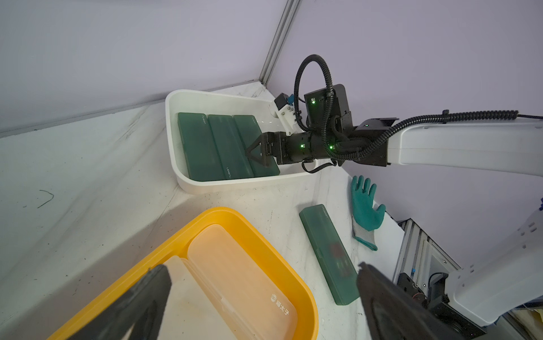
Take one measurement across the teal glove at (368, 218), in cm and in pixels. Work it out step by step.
Actual size: about 21.9 cm
Edges: (367, 178), (370, 248)
Size in pixels = sqrt((370 - 367)^2 + (248 - 178)^2) = 70 px
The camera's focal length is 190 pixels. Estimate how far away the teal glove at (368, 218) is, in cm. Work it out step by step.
Depth = focal length * actual size / size in pixels = 190 * 21.9 / 70 = 59.4 cm
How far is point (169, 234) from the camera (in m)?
0.346
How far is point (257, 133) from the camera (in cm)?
53.7
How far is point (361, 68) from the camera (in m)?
0.572
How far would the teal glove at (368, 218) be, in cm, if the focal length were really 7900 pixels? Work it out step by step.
Depth = focal length * actual size / size in pixels = 7900 * 21.9 / 70 = 2471.6 cm
